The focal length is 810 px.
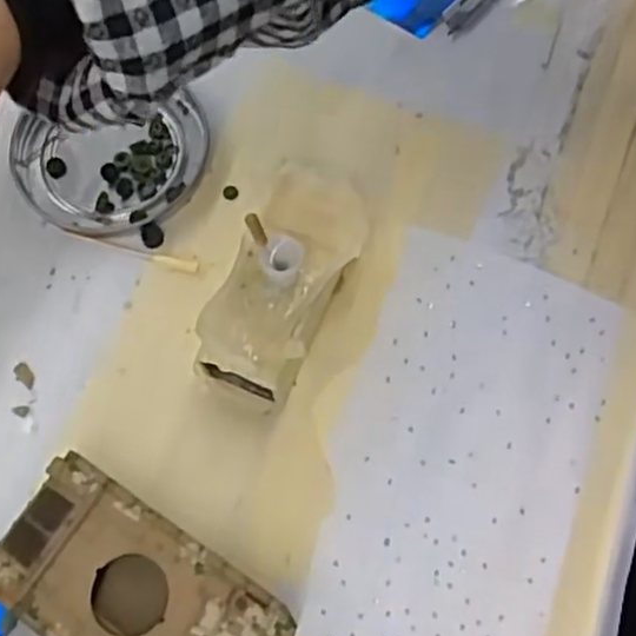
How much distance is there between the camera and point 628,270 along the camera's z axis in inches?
12.61

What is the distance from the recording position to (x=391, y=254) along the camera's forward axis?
0.32 meters

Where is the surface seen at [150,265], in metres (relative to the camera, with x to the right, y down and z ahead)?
(-0.066, -0.021, 0.317)

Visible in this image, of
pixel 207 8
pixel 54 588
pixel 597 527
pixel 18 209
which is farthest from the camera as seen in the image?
pixel 18 209

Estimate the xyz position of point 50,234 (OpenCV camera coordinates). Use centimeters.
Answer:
(-10.7, -3.3, 31.8)

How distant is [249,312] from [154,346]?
0.05 meters

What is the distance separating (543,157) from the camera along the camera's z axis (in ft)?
1.10

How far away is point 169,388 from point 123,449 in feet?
0.09

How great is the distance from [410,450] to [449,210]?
99 millimetres

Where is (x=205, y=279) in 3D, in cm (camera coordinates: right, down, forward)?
(-4.4, -1.5, 31.5)

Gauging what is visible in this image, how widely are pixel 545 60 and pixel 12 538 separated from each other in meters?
0.28

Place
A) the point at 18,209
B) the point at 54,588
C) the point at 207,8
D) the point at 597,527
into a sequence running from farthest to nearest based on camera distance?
1. the point at 18,209
2. the point at 597,527
3. the point at 54,588
4. the point at 207,8

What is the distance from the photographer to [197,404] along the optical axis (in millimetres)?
298

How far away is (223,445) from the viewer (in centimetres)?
29.4

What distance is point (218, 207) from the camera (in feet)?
1.07

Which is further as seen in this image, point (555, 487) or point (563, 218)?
point (563, 218)

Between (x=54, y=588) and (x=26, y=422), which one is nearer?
(x=54, y=588)

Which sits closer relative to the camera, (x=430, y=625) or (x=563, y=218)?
(x=430, y=625)

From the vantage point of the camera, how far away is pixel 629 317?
31.3cm

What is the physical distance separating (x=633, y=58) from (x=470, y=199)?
3.93 inches

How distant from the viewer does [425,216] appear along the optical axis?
0.33 m

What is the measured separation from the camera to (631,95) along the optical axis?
34.5 cm

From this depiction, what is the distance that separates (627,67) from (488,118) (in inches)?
2.57
